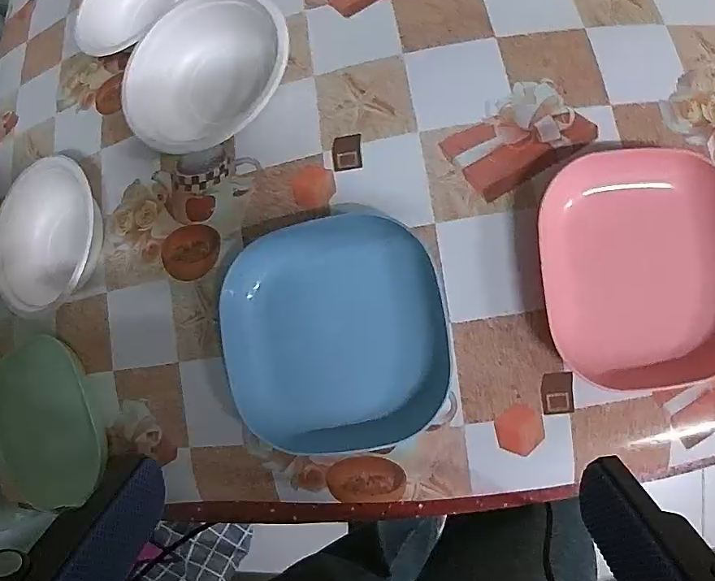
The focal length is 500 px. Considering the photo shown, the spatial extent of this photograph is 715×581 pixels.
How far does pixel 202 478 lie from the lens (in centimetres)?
32.5

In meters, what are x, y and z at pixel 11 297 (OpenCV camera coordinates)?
(-0.275, 0.002, 0.331)

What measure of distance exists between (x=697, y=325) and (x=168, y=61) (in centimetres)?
39.8

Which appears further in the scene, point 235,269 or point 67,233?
point 67,233

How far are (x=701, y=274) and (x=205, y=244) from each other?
32.2 centimetres

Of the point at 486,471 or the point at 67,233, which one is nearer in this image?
the point at 486,471

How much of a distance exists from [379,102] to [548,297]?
0.16 m

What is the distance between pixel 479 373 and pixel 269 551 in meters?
0.80

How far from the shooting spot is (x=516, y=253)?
0.925 feet

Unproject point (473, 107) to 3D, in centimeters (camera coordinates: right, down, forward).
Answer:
(7.2, -11.4, 29.3)

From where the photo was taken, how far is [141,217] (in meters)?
0.35

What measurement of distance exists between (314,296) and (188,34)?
0.21 m

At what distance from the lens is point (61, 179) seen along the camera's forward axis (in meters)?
0.34

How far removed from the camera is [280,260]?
0.31m

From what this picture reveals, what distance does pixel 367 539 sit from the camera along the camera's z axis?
503 mm

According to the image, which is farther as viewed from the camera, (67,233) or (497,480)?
(67,233)

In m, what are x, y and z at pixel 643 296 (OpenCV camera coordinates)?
(0.167, 0.002, 0.259)

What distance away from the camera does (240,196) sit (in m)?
0.33

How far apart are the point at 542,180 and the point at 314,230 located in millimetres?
140

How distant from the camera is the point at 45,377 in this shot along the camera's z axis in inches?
13.50

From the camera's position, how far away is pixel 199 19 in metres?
0.31
